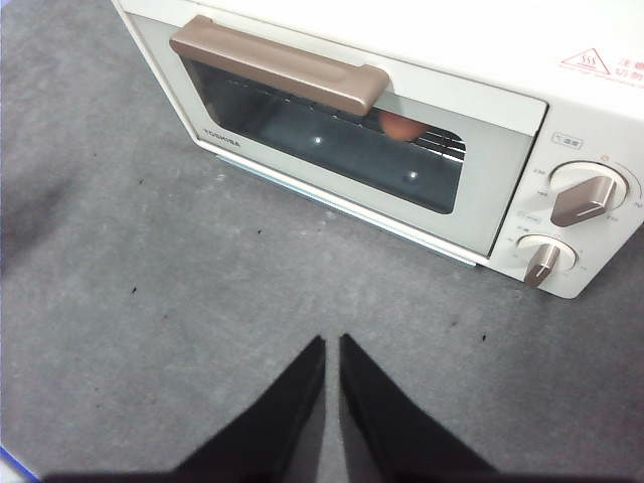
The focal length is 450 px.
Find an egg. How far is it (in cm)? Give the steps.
Position in the image: (400, 128)
Opposite edges: (379, 121), (420, 134)
Span in the image = sqrt((420 - 379)^2 + (134 - 121)^2) = 43 px
Actual span: about 2.9 cm
Depth = focal length * actual span / span in the image = 450 * 2.9 / 43 = 30.3 cm
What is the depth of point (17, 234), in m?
0.448
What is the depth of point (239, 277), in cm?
39.8
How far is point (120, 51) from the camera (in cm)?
56.4
